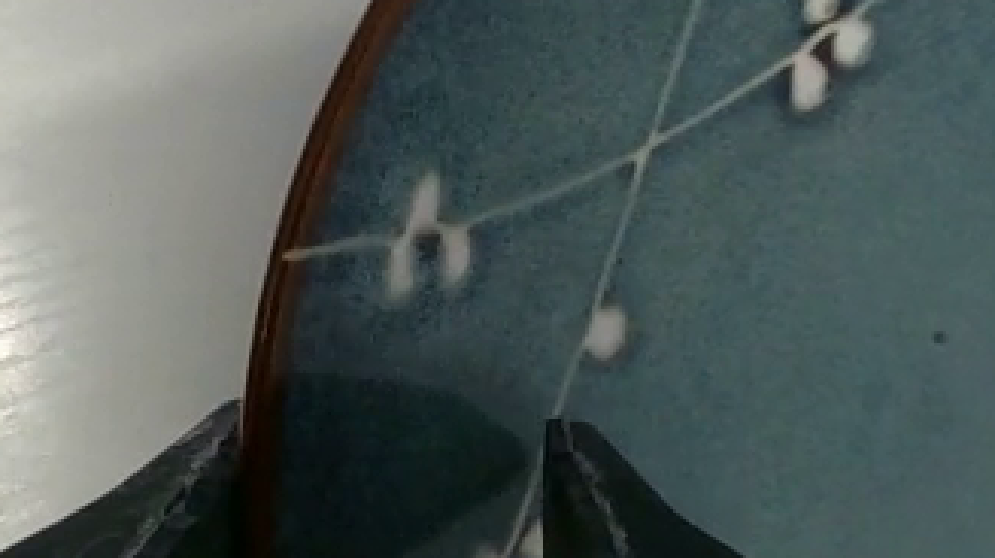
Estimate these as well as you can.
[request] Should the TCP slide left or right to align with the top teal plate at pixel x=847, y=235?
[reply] Right
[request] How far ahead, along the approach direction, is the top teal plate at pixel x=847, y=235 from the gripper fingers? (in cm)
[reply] About 4.9 cm
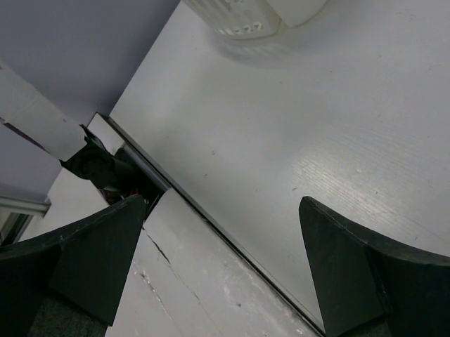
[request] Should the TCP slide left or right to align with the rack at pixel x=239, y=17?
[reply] Right
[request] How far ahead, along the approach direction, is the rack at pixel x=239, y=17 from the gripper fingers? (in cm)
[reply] About 38.1 cm
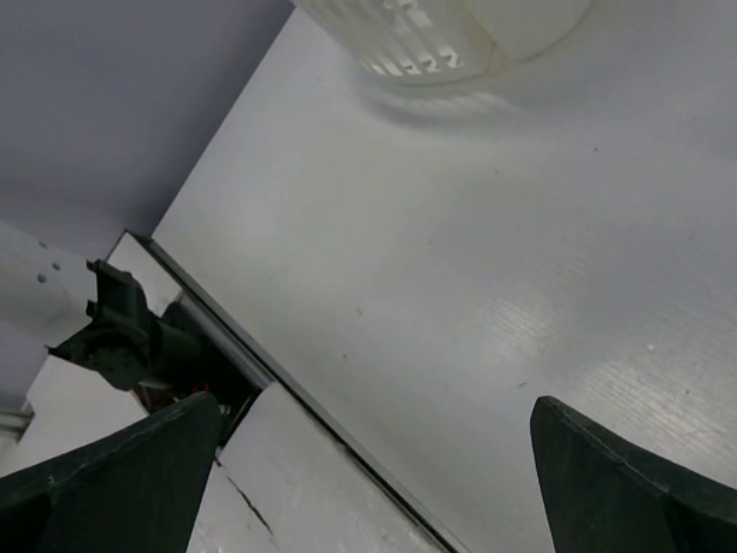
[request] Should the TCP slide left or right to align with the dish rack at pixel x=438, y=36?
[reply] Right
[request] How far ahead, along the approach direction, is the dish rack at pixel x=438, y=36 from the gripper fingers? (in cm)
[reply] About 37.2 cm
